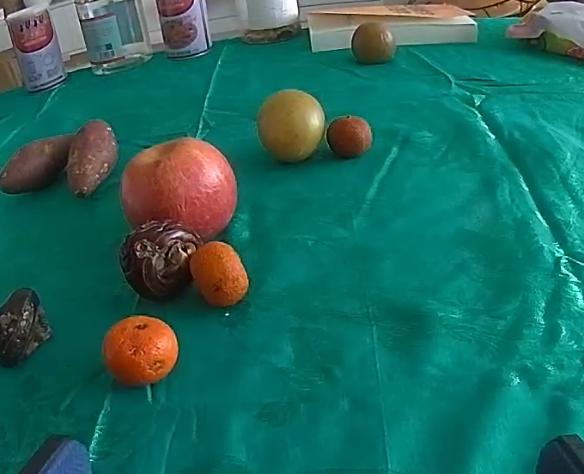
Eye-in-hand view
The estimated depth of the spot at pixel x=218, y=212 from the camera is 298 mm.
The picture puts the spot at pixel x=257, y=4 at a depth of 650 mm.
The spot at pixel x=54, y=81 lies at roughly 675 mm from the camera.
Comparing how far the spot at pixel x=556, y=197 and the spot at pixel x=343, y=142 are from the camera, the farther is the spot at pixel x=343, y=142.
The distance from the camera to the spot at pixel x=527, y=169 comes out to 338 mm.
